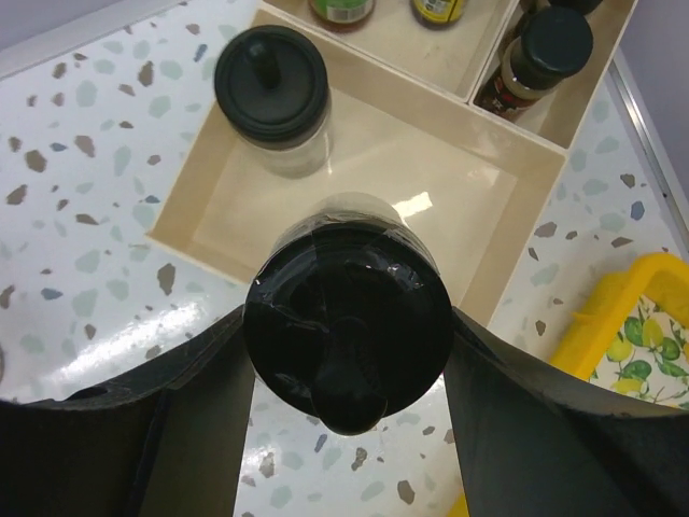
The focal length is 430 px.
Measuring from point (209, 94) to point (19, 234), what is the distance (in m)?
0.19

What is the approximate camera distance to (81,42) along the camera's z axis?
335 mm

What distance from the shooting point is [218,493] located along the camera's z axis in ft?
0.33

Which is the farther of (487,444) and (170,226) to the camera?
(170,226)

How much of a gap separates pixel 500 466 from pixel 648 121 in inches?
15.76

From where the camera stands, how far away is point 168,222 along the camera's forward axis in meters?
0.28

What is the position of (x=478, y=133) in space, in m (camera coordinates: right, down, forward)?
(0.089, -0.093, 0.299)

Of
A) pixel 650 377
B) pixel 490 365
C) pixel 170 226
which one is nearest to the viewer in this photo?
pixel 490 365

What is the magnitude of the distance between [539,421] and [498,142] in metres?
0.27

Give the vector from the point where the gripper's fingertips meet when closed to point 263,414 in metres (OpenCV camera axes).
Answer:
(-0.071, 0.102, 0.189)

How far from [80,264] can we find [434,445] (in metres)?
0.32

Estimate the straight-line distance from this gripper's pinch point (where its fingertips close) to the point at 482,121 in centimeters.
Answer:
19.1

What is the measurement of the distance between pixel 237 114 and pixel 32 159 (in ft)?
0.72

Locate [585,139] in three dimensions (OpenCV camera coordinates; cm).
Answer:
(19.4, -10.5, 35.1)

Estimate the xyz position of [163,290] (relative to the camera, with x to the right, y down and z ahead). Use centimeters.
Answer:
(-15.1, 2.0, 33.6)

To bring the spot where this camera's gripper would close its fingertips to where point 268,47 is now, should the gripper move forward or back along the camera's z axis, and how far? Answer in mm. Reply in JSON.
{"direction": "forward", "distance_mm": 47}

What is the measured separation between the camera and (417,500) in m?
0.34

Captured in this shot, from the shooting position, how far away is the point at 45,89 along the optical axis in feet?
1.09

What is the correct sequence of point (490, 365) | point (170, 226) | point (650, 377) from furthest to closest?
point (650, 377)
point (170, 226)
point (490, 365)

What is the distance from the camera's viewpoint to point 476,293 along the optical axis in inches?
12.56

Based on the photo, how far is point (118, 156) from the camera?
33.5 centimetres

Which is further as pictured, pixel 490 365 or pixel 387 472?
pixel 387 472

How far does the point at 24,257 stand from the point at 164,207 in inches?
6.24

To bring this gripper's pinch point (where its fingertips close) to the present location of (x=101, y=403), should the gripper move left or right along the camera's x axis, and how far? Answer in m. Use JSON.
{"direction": "left", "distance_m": 0.038}

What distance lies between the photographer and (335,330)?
0.11m

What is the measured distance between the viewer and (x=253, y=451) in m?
0.34

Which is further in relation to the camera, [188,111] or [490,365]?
[188,111]
